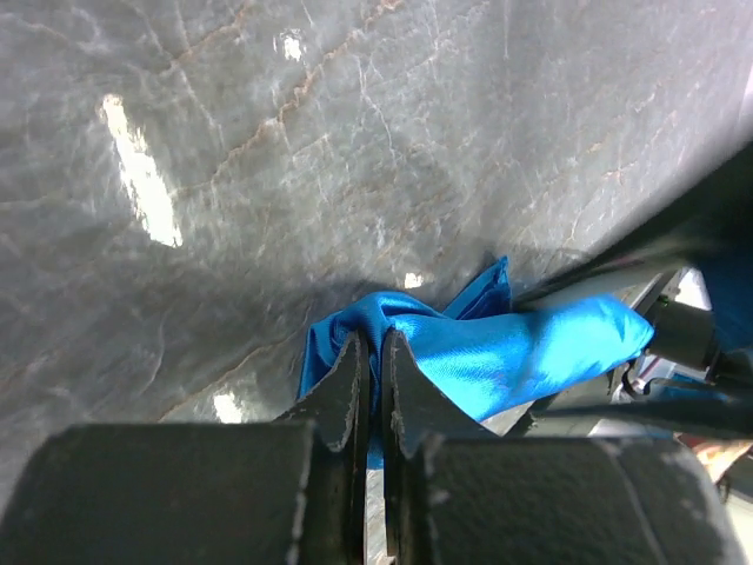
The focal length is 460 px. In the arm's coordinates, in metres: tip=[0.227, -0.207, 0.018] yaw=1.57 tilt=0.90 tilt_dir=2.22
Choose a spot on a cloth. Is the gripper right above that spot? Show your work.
Cloth: at (495, 359)
Spot straight below the gripper: (347, 327)
Error right in the image ≈ 0.051 m
Error up in the image ≈ -0.023 m
Image right, in the arm's axes = (cos(yaw), sin(yaw)) = (cos(1.57), sin(1.57)) = (0.001, 1.000)
Image up, in the arm's axes = (-sin(yaw), cos(yaw)) = (-1.000, 0.001)
Move = error right × image right + error up × image up = 0.051 × (0.001, 1.000) + (-0.023) × (-1.000, 0.001) = (0.023, 0.051) m
Goal = tip + move = (0.227, -0.207) + (0.023, 0.051) = (0.250, -0.156) m
Length of the move = √(0.023² + 0.051²) = 0.056 m
Lined up (within 0.02 m)? 0.056 ≥ 0.02, so no
